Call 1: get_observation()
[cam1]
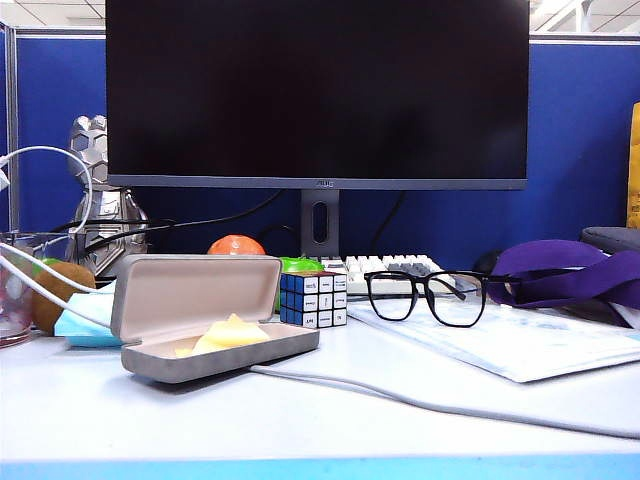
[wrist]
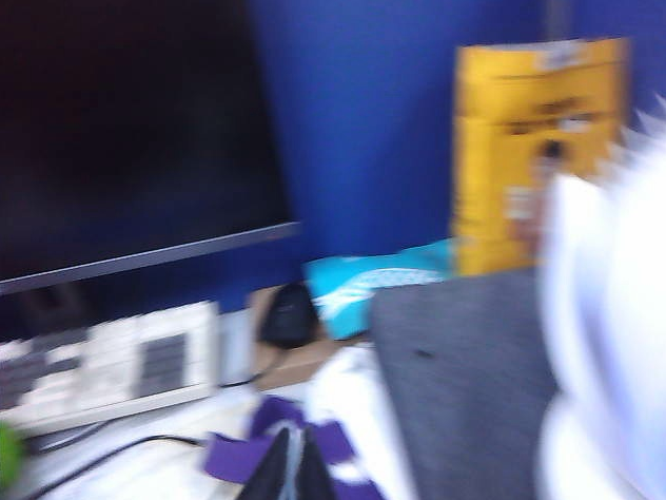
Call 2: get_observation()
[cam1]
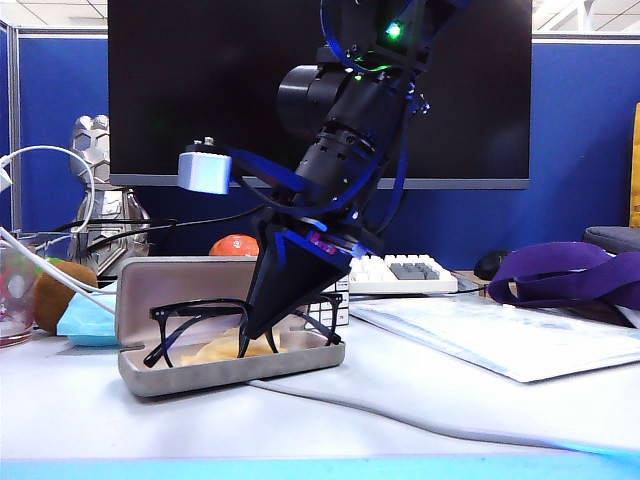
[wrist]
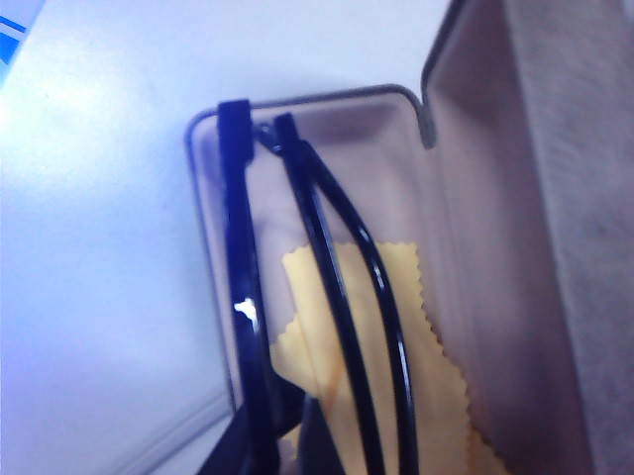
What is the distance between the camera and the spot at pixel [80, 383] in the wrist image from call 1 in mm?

538 millimetres

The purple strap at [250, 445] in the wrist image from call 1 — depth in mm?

385 millimetres

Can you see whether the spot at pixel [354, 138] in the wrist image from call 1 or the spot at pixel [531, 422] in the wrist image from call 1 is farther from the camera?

the spot at pixel [354, 138] in the wrist image from call 1

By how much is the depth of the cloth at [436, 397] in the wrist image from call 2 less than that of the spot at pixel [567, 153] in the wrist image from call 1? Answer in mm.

360 millimetres

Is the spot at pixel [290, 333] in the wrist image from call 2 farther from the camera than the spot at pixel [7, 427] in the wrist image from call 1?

no

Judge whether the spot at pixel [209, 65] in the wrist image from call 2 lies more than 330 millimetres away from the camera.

no

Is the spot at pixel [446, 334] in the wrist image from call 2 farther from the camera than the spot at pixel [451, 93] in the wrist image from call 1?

no

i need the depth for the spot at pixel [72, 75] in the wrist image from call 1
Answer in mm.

402 millimetres

